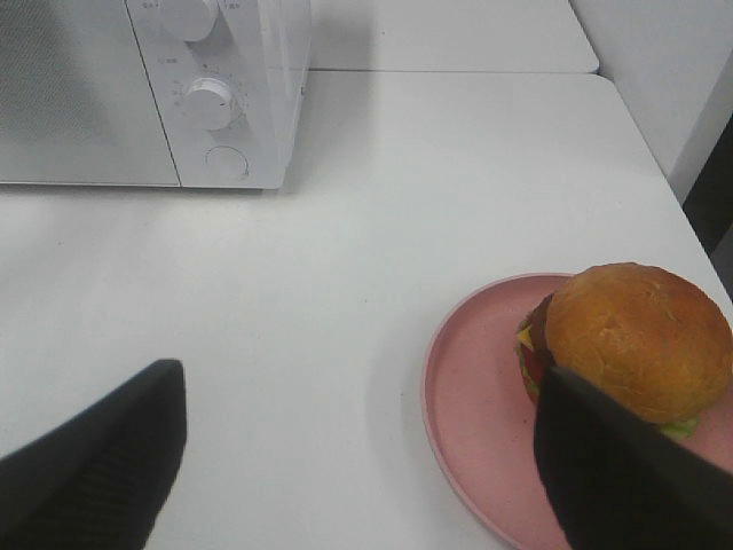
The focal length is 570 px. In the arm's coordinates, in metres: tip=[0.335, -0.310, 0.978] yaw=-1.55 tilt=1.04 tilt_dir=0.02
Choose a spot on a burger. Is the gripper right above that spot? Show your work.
Burger: pixel (636, 345)
Spot straight below the gripper: below the image
Gap right in the image ≈ 0.145 m
Gap up in the image ≈ 0.100 m
Image right, in the arm's axes = (cos(yaw), sin(yaw)) = (cos(-1.55), sin(-1.55)) = (0.021, -1.000)
Image up, in the arm's axes = (-sin(yaw), cos(yaw)) = (1.000, 0.021)
Move = gap right × image right + gap up × image up = 0.145 × (0.021, -1.000) + 0.100 × (1.000, 0.021) = (0.103, -0.143) m
Goal = tip + move = (0.335, -0.310) + (0.103, -0.143) = (0.438, -0.453) m
Distance to move = √(0.103² + (-0.143)²) = 0.176 m
Lined up (within 0.02 m)? 0.176 ≥ 0.02, so no
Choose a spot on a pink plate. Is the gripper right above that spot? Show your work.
Pink plate: pixel (470, 425)
Spot straight below the gripper: below the image
Gap right in the image ≈ 0.071 m
Gap up in the image ≈ 0.089 m
Image right, in the arm's axes = (cos(yaw), sin(yaw)) = (cos(-1.55), sin(-1.55)) = (0.021, -1.000)
Image up, in the arm's axes = (-sin(yaw), cos(yaw)) = (1.000, 0.021)
Move = gap right × image right + gap up × image up = 0.071 × (0.021, -1.000) + 0.089 × (1.000, 0.021) = (0.090, -0.069) m
Goal = tip + move = (0.335, -0.310) + (0.090, -0.069) = (0.425, -0.379) m
Distance to move = √(0.090² + (-0.069)²) = 0.113 m
Lined up (within 0.02 m)? 0.113 ≥ 0.02, so no
